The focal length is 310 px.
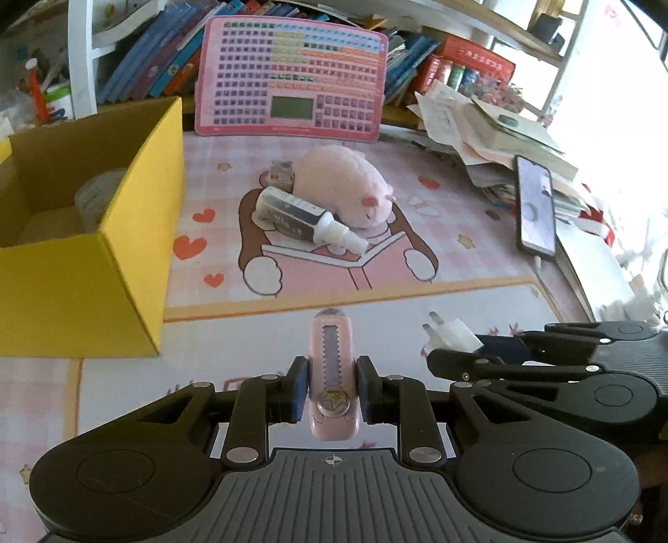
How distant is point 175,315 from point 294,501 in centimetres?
21.2

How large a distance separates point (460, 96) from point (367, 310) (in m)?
0.531

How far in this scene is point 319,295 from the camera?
26.5cm

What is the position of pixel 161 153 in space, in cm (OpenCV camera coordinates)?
(-13.6, -10.6, 20.1)

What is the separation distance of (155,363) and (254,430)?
0.166m

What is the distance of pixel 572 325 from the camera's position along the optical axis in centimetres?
16.1

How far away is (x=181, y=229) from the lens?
0.283m

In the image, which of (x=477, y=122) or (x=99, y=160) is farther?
(x=477, y=122)

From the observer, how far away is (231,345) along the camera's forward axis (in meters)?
0.218

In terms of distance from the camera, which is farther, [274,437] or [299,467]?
[274,437]

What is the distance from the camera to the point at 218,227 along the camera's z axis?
0.295m

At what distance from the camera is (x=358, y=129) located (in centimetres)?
48.7

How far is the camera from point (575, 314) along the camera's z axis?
33.0 cm

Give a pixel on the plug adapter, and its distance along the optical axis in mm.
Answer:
(449, 334), 192 mm

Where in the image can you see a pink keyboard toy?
[292,75]

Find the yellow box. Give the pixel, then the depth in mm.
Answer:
[84,284], 126 mm

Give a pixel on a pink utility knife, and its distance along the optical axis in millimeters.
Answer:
(331, 368), 128 millimeters

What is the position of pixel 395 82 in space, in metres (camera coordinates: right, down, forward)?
(0.123, -0.415, 0.522)

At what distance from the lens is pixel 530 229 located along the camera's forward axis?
0.369m

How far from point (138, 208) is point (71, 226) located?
20.3 centimetres

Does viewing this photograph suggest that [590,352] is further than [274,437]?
No

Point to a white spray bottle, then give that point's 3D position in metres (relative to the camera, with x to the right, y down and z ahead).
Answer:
(309, 217), at (-0.024, -0.066, 0.284)

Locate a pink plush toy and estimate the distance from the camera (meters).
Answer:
(346, 188), 0.290 meters
